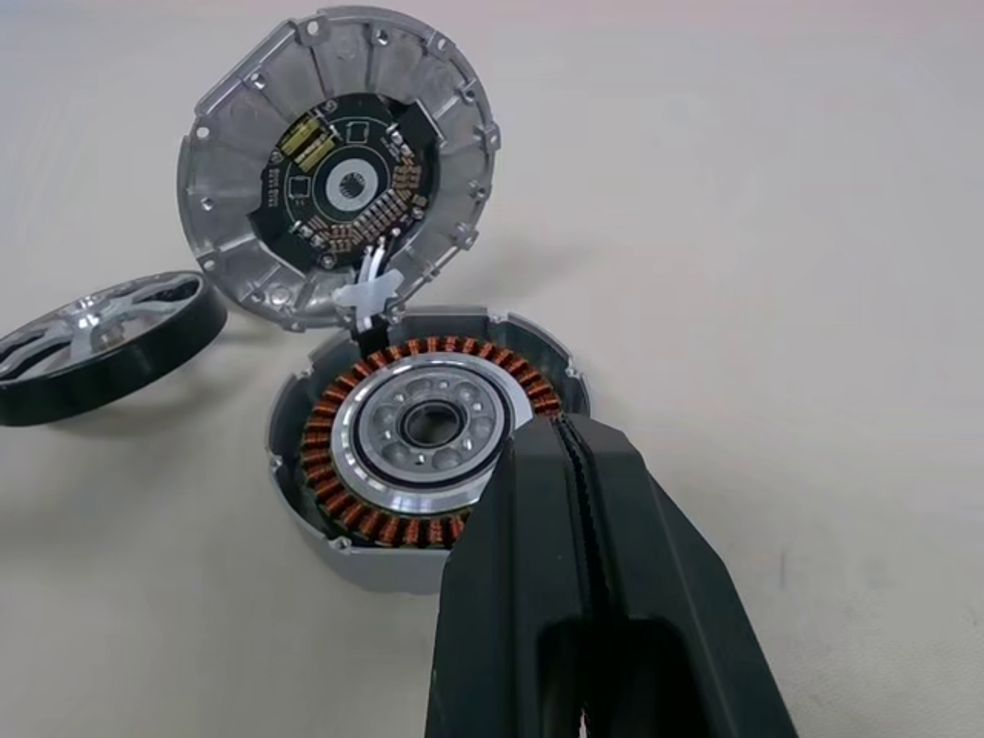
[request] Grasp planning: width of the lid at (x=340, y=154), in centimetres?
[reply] 9.0cm
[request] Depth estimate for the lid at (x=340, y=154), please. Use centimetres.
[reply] 16.2cm
